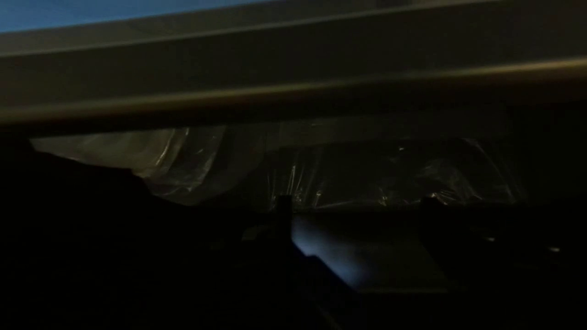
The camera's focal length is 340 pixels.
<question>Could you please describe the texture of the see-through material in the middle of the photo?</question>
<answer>It looks wrinkled and glossy, with thin bright streaks where the light catches its creases.</answer>
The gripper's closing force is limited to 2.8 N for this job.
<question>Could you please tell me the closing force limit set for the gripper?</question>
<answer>2.8 N</answer>
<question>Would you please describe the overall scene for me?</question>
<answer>The scene is very dark, with a broad greyish-brown edge or bar running across the upper part and a strip of blue in the top left corner. Below the bar, crinkled clear material catches some light, and dark gripper-like shapes appear near the bottom beside a pale bluish glow.</answer>
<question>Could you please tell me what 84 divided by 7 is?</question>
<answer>It is 12.</answer>
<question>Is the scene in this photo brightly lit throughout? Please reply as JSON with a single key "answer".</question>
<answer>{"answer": "no"}</answer>
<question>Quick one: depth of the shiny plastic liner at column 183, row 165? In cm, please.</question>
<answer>About 26 centimeters</answer>
